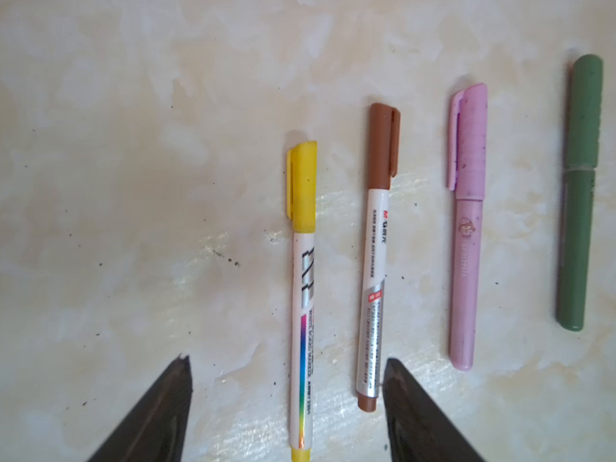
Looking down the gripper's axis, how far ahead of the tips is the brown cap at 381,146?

9.2 cm

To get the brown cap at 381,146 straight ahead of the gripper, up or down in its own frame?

up

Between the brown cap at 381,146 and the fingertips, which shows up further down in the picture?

the fingertips

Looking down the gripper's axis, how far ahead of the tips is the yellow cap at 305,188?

7.9 cm

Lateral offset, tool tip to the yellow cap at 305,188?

1.1 cm right

